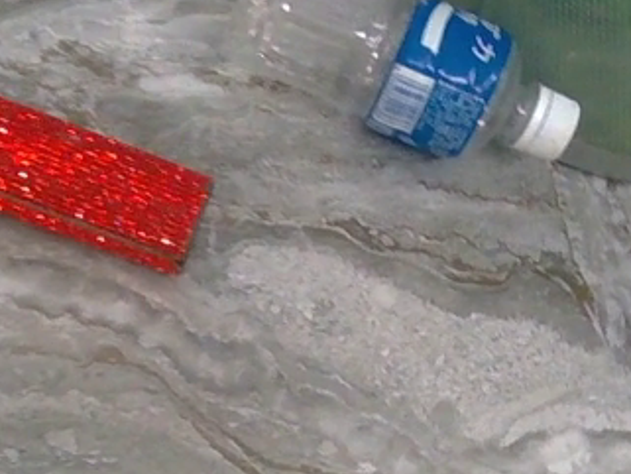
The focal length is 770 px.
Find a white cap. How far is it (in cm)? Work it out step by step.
Position in the image: (549, 124)
Edges: (537, 157), (563, 95)
Span in pixels = √((563 − 537)² + (157 − 95)²) = 67 px
Actual span ≈ 3.0 cm
Distance = focal length × actual span / span in pixels = 770 × 3.0 / 67 = 34.5 cm
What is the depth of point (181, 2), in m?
0.390
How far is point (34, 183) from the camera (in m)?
0.263
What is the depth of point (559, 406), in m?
0.307
